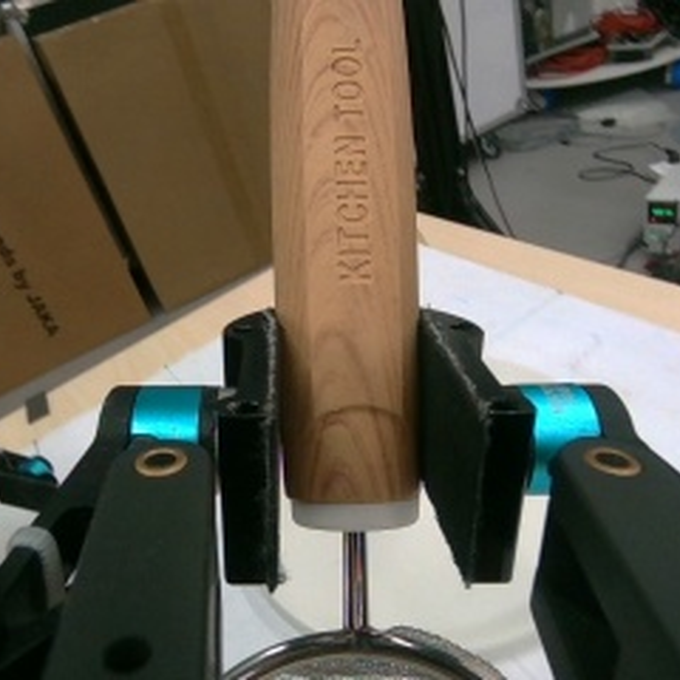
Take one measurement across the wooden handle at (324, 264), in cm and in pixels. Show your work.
True size ≈ 2.4 cm
Edge pixels: (276, 265), (415, 263)
Apparent size = √((415 − 276)² + (265 − 263)²) = 139 px
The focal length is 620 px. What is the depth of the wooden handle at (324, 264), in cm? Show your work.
Depth = focal length × true size ÷ apparent size = 620 × 2.4 ÷ 139 = 10.7 cm
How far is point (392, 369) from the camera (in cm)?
9.9
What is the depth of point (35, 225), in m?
1.835
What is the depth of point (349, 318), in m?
0.100
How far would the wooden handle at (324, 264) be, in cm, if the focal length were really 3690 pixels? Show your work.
Depth = focal length × true size ÷ apparent size = 3690 × 2.4 ÷ 139 = 63.7 cm
